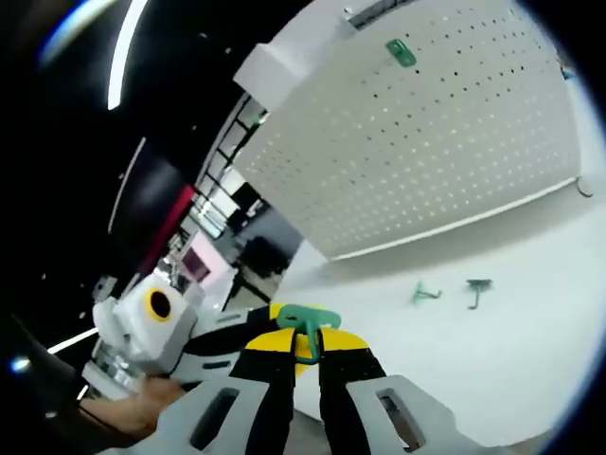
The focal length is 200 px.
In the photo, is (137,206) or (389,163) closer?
(389,163)

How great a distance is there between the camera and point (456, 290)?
0.238m

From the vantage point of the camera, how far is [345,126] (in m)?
0.282

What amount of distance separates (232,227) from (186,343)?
3050mm

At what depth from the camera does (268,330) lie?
0.142m

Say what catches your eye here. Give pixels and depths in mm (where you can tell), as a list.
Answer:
- green hook assembly (305, 322): 119 mm
- white pegboard mounting plate (436, 142): 234 mm
- white table (511, 351)

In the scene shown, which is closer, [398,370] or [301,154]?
[398,370]

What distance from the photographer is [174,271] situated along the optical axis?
3.879 m

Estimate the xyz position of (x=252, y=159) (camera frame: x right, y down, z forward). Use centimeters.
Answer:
(-11.9, -16.4, 40.9)

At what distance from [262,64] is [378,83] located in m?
2.835

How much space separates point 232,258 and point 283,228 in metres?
2.742

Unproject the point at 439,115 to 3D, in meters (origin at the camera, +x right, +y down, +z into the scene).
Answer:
(0.190, -0.170, 0.201)

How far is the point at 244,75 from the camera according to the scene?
7.016 ft

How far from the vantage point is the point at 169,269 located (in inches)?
154.84

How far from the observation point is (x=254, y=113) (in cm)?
332.0

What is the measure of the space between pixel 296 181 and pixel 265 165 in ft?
0.254

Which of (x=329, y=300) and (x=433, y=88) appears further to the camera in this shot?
(x=329, y=300)

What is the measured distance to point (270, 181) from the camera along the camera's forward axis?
436mm
